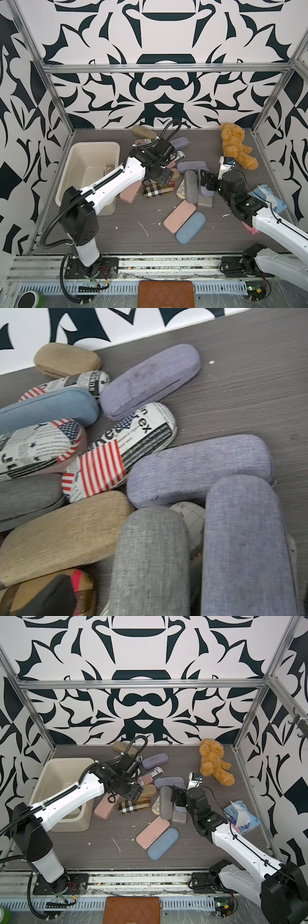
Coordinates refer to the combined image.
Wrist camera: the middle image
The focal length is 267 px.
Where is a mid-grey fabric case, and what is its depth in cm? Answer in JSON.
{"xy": [150, 586], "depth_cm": 19.0}
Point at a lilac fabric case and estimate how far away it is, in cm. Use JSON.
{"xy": [247, 565], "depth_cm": 18.3}
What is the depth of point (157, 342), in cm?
49.1
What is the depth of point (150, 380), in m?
0.372
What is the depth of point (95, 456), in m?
0.322
